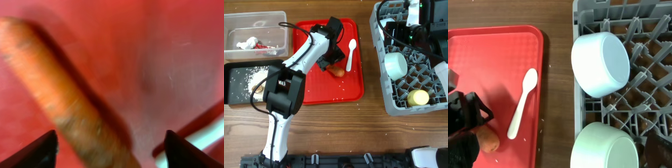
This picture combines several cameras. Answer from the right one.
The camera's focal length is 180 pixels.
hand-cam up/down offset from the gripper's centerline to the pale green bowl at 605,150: Down by 11.6cm
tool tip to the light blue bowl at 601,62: 19.2cm
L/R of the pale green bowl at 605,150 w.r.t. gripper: Right
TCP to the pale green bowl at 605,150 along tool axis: 10.0cm
